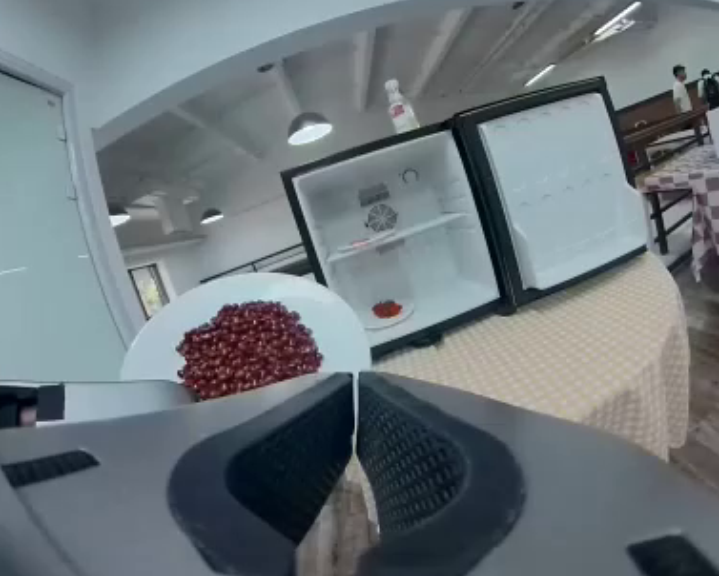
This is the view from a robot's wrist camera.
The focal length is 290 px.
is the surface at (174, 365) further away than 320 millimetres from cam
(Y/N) N
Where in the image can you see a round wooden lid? I don't see a round wooden lid.
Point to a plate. (166, 344)
